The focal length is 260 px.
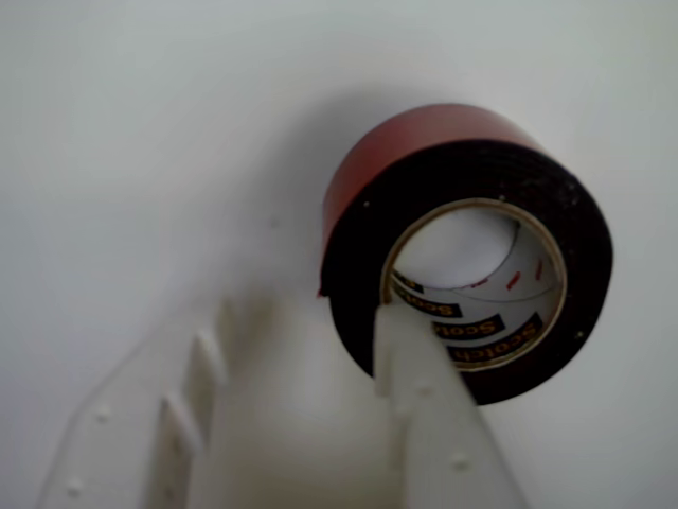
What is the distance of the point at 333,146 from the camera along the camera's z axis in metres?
0.12

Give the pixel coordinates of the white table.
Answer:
(138, 138)

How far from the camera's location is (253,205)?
126 millimetres

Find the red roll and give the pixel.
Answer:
[466,249]
